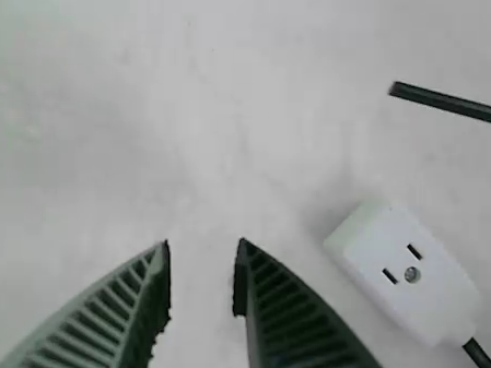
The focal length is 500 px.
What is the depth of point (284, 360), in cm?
8.8
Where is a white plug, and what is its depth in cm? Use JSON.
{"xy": [382, 246], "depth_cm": 15.7}
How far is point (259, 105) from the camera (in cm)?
17.4
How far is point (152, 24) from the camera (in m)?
0.174
